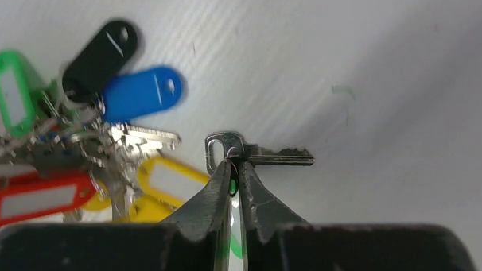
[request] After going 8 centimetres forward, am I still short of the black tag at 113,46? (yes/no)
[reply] no
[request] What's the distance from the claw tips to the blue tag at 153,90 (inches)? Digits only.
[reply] 2.1
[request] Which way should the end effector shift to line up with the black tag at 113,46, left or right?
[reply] left
